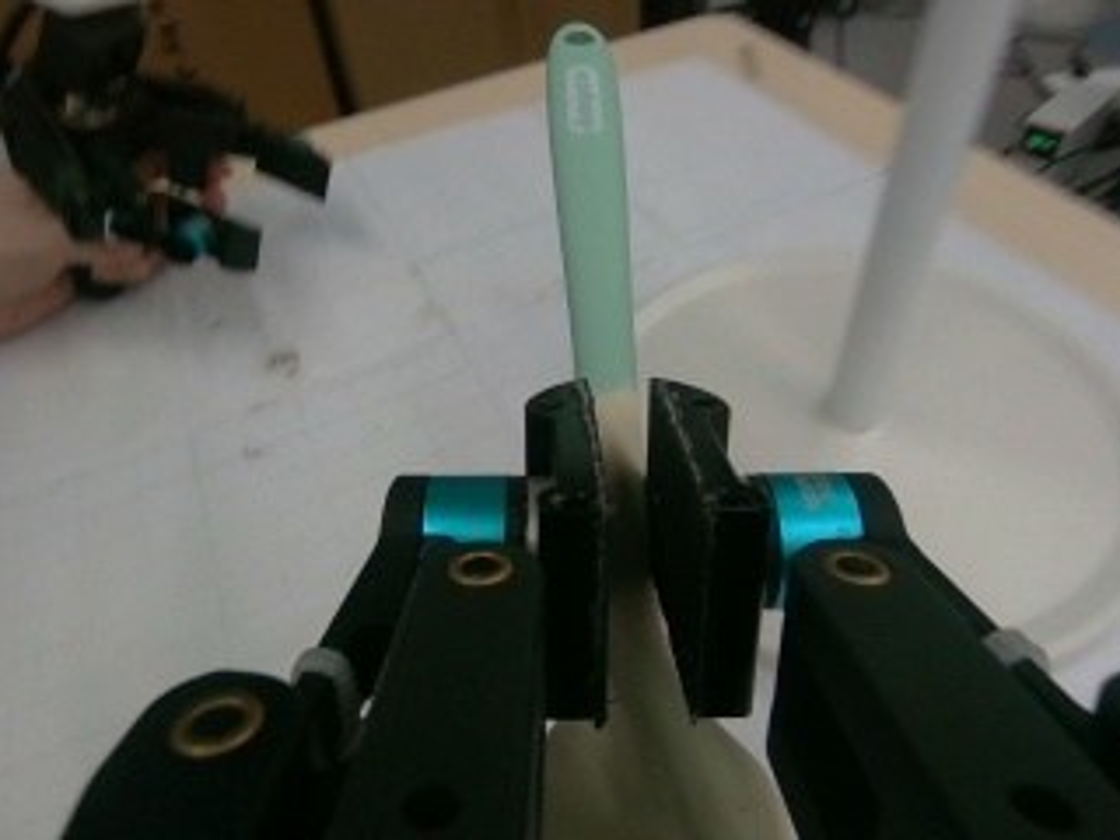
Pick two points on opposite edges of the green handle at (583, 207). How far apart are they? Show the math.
Physical size ≈ 1.1 cm
Opposite edges: (558, 210), (628, 204)
Size in the image = √((628 - 558)² + (210 - 204)²) = 70 px
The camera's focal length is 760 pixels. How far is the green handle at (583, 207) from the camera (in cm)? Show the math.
Depth = focal length × physical size / size in the image = 760 × 1.1 / 70 = 11.9 cm
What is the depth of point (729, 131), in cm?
46.9
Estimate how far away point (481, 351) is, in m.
0.351
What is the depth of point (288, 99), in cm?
189.1
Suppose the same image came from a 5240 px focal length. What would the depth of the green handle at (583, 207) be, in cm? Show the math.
Depth = focal length × physical size / size in the image = 5240 × 1.1 / 70 = 82.3 cm
